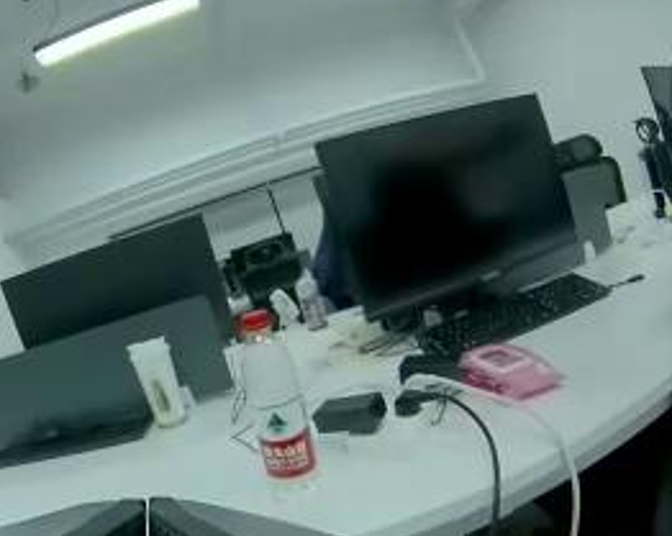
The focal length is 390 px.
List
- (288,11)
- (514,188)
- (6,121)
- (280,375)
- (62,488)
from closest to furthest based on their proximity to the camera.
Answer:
(280,375)
(62,488)
(514,188)
(6,121)
(288,11)

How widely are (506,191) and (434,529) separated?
2.481 feet

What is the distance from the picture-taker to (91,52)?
263.3 centimetres

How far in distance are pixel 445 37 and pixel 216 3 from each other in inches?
93.51

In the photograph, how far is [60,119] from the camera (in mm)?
2919

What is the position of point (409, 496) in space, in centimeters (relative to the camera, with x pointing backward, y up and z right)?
(-41.0, -24.3, 9.6)

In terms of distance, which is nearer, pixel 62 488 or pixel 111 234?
pixel 62 488

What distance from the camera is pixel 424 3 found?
159.16 inches

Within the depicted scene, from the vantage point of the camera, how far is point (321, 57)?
3689mm

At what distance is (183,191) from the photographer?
320.7 cm

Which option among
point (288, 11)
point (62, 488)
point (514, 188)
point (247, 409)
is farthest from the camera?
point (288, 11)

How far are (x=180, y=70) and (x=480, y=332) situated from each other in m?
3.57

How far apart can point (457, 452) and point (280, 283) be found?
2724mm

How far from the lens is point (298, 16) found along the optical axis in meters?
3.60

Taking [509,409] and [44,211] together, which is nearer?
[509,409]

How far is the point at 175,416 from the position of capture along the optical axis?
0.72 meters

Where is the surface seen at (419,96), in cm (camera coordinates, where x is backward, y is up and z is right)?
(-377.8, 158.4, 84.6)

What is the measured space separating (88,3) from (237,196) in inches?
84.28

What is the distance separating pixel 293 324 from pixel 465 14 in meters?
4.13

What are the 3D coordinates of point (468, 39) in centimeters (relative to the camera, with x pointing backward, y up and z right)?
(-407.4, 232.3, 151.1)

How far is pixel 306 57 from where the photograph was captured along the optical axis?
11.961ft

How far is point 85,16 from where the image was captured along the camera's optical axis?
2304 mm

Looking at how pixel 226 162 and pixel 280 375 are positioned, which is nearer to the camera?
pixel 280 375
